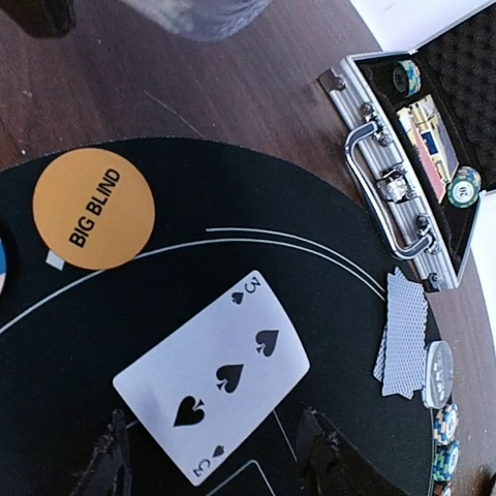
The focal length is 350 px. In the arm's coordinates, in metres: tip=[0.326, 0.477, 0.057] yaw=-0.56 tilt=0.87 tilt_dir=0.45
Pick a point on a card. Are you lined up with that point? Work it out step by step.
Card: at (207, 386)
Where the gripper would land if lowered straight down: (160, 411)
Gap right in the picture: about 0.020 m
Gap up in the picture: about 0.009 m
Picture right, in the arm's axes = (cos(yaw), sin(yaw)) = (cos(-0.56), sin(-0.56)) = (0.847, -0.531)
Picture up, in the arm's axes = (-sin(yaw), cos(yaw)) = (0.531, 0.847)
Move = gap right * picture right + gap up * picture up = 0.020 * (0.847, -0.531) + 0.009 * (0.531, 0.847) = (0.022, -0.003) m
Goal = tip + move = (0.326, 0.477) + (0.022, -0.003) = (0.348, 0.474) m
Length of the move = sqrt(0.022^2 + (-0.003)^2) = 0.022 m
Lined up (within 0.02 m)? 0.022 >= 0.02, so no
